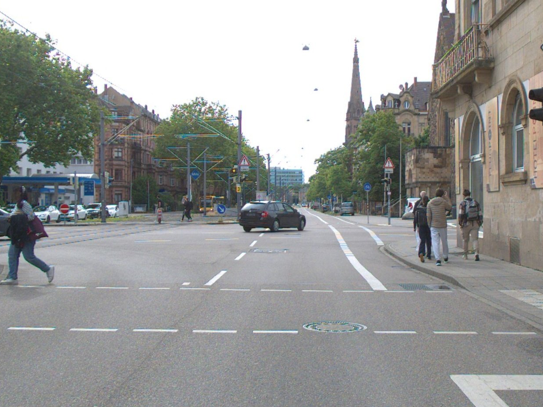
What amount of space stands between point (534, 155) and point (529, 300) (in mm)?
4795

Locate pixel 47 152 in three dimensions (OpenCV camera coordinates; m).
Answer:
(-24.23, -5.25, 78.17)

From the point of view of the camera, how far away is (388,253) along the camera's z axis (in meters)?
22.3

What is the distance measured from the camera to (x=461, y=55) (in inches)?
741

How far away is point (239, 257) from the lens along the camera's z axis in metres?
19.5

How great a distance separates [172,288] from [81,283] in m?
1.86

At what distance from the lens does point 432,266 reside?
1623 centimetres

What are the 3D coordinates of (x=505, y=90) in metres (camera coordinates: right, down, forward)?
(5.47, -2.52, 16.19)

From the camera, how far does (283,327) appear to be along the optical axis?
8.40 meters

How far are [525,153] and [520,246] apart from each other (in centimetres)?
201

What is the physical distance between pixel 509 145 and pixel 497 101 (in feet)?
4.01

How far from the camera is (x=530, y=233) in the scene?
14.8 m

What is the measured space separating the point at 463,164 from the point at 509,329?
13.1 m

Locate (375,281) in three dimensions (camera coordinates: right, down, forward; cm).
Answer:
(199, 143, 1354)

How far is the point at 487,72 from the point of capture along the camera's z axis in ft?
57.6

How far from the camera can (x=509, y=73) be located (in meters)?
16.1

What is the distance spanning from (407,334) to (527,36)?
9201mm

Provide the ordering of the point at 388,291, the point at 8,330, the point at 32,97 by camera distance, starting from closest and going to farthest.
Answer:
the point at 8,330 < the point at 388,291 < the point at 32,97

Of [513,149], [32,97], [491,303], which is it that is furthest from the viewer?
[32,97]

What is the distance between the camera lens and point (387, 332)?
8114mm

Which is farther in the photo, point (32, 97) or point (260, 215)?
point (32, 97)

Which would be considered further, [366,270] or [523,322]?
[366,270]

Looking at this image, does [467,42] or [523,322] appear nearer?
[523,322]
